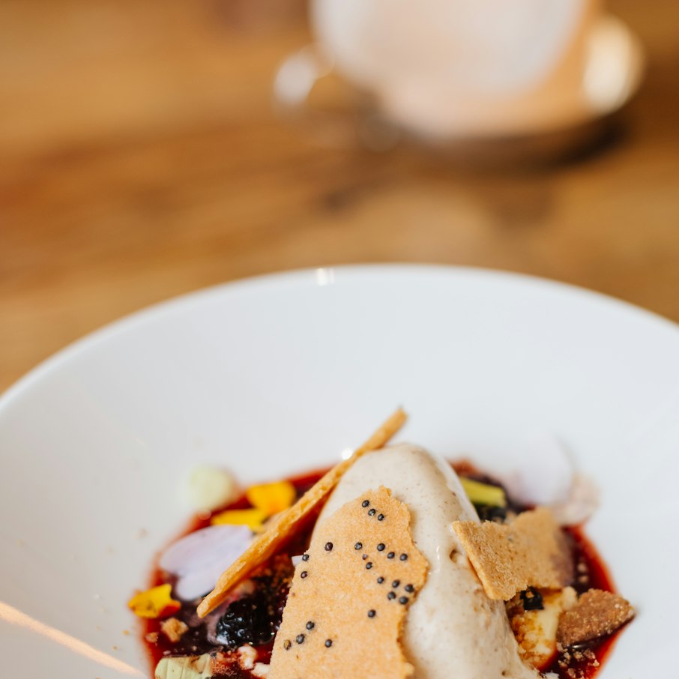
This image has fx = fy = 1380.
From the lens, the curved cracker shard near x=345, y=622 is about 33.0 cm away.
From the lens, the crumbled cookie crumb near x=593, y=617 is about 34.8 cm away.
From the lens, the dark blackberry piece near x=244, y=623 is about 35.3 cm away.
From the lens, the plated dessert is about 33.0 cm away.
From the lens, the surface at x=100, y=633 is about 34.3 cm away.
From the lens, the surface at x=70, y=389 is about 39.1 cm away.
Along the camera's viewing axis, the surface at x=509, y=287 is 41.9 cm out.
